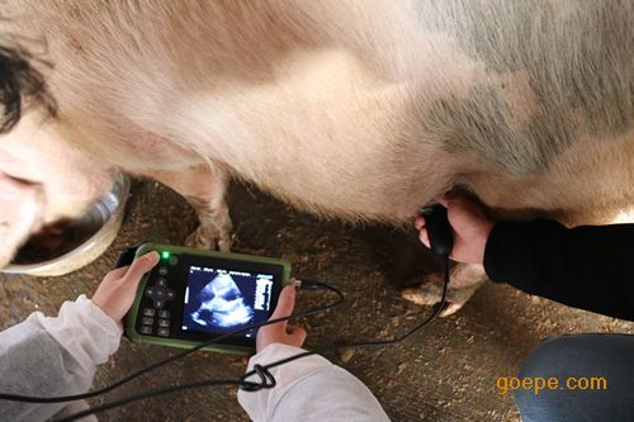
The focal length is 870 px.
Along whichever side is longest, how long is the green device casing? Roughly is fine. Say it as you would aloud.
Two hundred thirteen millimetres
How long is it, the handheld ultrasound machine? Roughly is fine. Say it as you would aloud.
Two hundred three millimetres
How wide is the ultrasound machine screen from the gripper's point of view? Roughly is fine. Say it as you would aloud.
One hundred nine millimetres
What's the distance to the ultrasound machine screen from the camera position? Roughly is fine. Say it as you would aloud.
One thousand ninety-one millimetres
What's the camera's distance to the green device casing? Roughly is fine. Say it as you would aloud.
One thousand seventy-six millimetres
